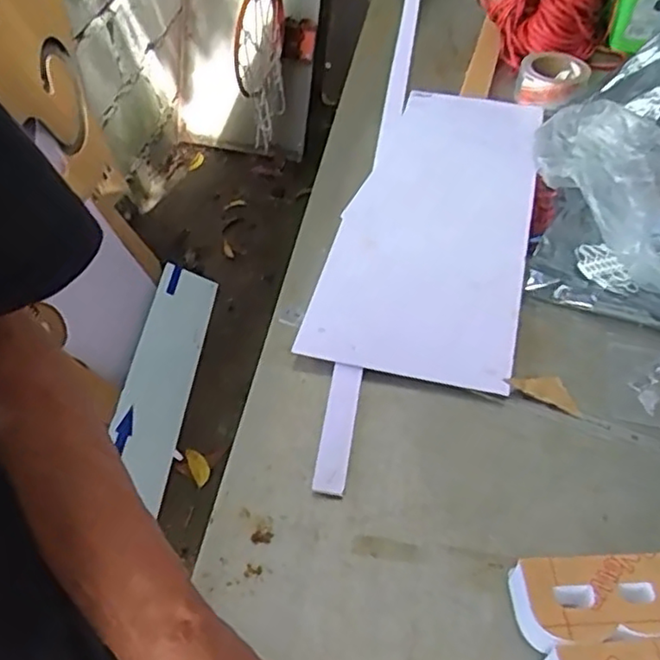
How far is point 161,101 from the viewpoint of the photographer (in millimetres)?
2061

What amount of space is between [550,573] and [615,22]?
1.022 m

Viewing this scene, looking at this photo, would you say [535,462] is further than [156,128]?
No

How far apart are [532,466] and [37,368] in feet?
1.449

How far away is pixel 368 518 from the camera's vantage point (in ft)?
1.809

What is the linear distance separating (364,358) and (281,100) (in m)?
1.558

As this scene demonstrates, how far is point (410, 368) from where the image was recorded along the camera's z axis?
0.640 meters

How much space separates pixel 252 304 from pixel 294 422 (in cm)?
123.7

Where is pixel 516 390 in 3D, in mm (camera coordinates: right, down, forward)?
(183, 59, 642)

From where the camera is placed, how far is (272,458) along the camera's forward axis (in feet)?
1.914

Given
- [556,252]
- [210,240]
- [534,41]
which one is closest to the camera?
[556,252]

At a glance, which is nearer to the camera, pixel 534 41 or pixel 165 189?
pixel 534 41

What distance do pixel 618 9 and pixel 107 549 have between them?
47.90 inches

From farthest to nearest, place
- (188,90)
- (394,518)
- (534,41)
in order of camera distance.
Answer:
(188,90) → (534,41) → (394,518)

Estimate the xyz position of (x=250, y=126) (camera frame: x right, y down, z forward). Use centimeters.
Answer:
(-25.1, -64.6, 207.0)

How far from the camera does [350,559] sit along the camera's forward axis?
0.523 meters

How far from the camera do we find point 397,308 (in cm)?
70.8

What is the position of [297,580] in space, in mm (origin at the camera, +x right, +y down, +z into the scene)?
(-26, 199, 511)

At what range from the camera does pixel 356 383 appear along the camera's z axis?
2.111 ft

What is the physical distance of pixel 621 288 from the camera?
0.747 m

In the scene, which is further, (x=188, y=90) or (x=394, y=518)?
(x=188, y=90)

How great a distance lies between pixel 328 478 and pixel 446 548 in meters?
0.114

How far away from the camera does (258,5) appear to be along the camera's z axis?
5.476 feet
